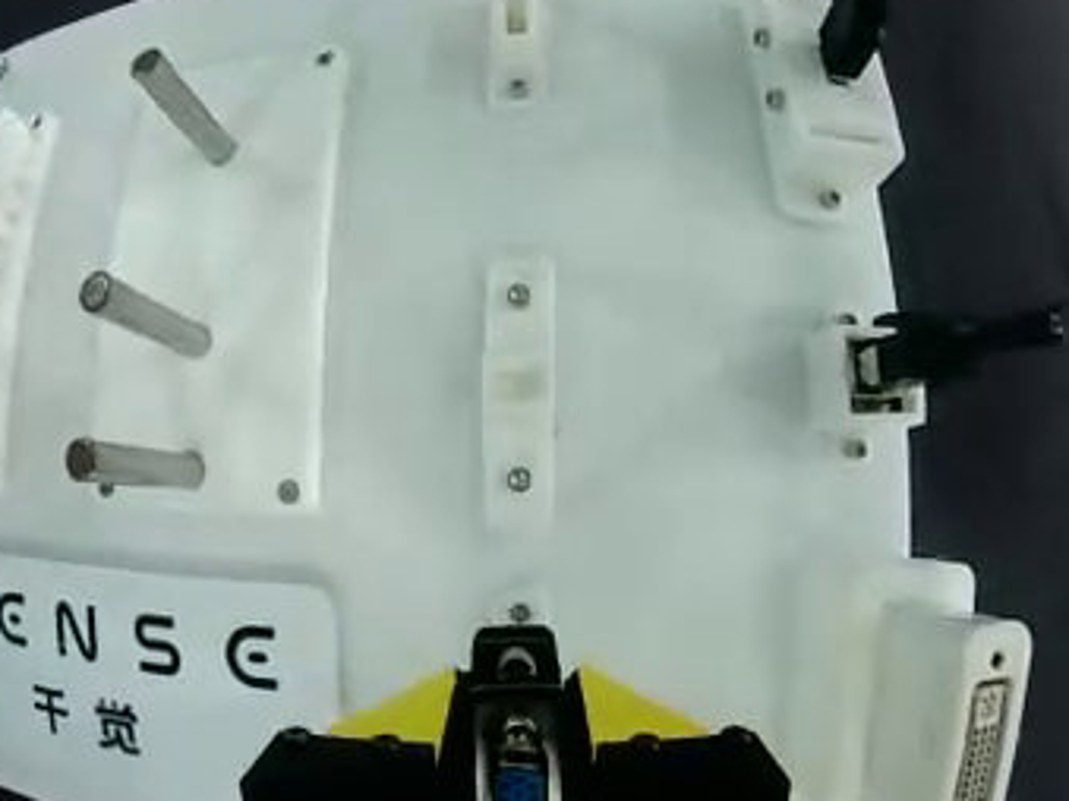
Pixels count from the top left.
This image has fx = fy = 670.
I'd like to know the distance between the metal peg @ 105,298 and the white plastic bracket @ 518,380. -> 8.5 centimetres.
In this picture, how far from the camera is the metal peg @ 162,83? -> 10.6 centimetres.
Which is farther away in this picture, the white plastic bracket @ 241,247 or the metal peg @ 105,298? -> The white plastic bracket.
